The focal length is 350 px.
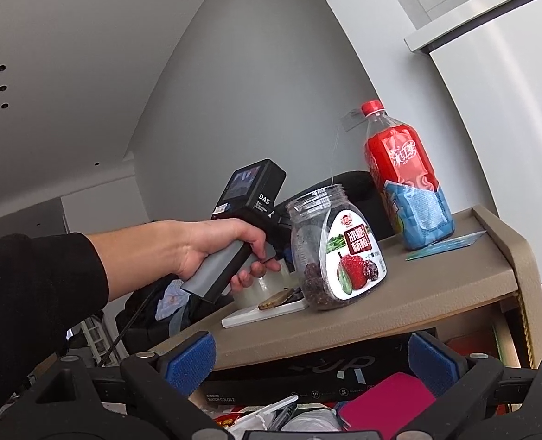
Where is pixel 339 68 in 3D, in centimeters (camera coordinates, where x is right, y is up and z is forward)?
(35.3, 84.0, 175.0)

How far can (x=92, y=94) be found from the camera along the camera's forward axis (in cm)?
284.1

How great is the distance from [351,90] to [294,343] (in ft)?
5.647

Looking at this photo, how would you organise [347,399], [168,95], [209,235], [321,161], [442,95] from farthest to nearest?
[168,95], [321,161], [442,95], [209,235], [347,399]

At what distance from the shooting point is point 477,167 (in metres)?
0.941

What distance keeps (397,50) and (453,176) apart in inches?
18.82

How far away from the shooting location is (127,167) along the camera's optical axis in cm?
466.2

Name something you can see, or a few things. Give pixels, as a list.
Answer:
- open drawer (357, 396)

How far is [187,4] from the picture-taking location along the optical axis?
7.501 ft

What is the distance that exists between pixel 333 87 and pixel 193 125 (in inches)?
62.53

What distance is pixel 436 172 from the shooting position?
1.060 metres

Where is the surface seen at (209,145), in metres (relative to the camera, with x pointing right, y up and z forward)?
(-0.534, 0.641, 2.905)

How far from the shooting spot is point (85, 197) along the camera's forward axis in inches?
168.13

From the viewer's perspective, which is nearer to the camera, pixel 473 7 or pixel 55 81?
pixel 473 7

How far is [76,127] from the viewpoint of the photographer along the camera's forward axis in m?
3.227

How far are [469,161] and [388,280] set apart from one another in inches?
33.45

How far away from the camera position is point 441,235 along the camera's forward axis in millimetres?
410

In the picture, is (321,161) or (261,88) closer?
(321,161)
